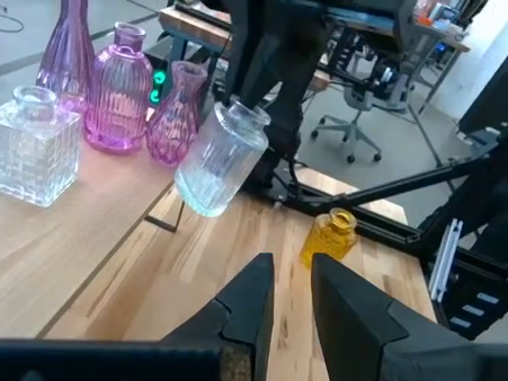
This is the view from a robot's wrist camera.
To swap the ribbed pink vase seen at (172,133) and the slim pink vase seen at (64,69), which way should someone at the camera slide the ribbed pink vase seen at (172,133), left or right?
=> left
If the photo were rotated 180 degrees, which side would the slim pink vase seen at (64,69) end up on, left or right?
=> right
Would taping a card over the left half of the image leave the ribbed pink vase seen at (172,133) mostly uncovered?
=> no
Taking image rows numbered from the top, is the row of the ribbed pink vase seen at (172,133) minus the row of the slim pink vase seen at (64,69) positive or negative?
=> positive
